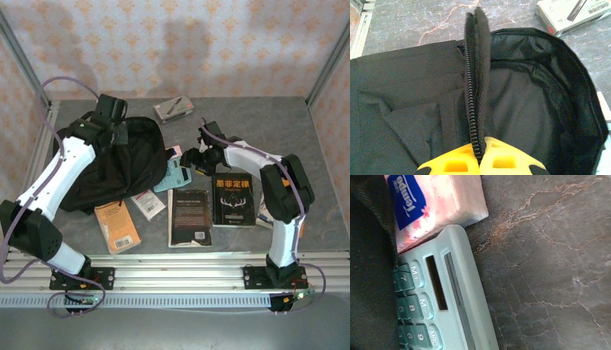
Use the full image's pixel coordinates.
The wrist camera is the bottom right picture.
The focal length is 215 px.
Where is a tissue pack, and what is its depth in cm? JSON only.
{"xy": [432, 196], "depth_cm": 11.0}
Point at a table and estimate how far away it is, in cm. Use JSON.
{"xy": [581, 266], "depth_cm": 10.7}
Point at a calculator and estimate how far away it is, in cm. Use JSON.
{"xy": [443, 337], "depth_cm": 13.2}
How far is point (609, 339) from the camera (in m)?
0.107
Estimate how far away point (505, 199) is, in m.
0.120
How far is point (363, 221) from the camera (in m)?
0.115
